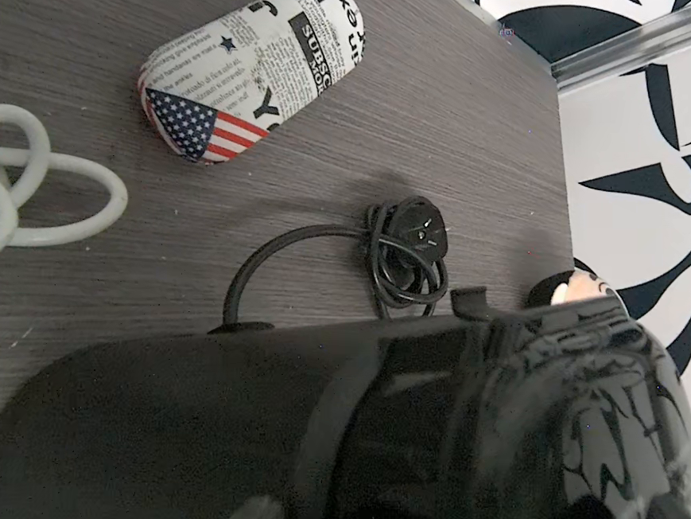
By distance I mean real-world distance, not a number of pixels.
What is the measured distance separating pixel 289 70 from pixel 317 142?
0.06m

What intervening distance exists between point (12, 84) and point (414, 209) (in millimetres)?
238

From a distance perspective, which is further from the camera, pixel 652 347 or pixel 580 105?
pixel 580 105

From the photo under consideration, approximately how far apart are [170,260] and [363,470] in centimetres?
21.9

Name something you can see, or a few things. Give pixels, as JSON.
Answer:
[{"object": "newsprint glasses case", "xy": [253, 72]}]

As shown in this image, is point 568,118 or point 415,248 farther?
point 568,118

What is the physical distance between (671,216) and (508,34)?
286 millimetres

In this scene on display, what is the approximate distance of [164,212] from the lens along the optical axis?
0.30 m

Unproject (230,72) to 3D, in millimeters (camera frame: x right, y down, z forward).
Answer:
(-57, -92, 291)

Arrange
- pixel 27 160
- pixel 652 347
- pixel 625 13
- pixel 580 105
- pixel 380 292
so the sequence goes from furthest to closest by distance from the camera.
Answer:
1. pixel 580 105
2. pixel 625 13
3. pixel 380 292
4. pixel 27 160
5. pixel 652 347

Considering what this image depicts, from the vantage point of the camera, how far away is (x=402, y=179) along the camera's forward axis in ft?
1.40

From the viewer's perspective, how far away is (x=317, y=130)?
37.4 centimetres

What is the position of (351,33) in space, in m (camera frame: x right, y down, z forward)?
(0.006, -0.142, 0.357)

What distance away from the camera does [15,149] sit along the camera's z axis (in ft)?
0.81

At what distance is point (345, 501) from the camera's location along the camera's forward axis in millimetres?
100

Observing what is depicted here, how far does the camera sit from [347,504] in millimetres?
99

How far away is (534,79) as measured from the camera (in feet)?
2.03

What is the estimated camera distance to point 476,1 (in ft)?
1.92
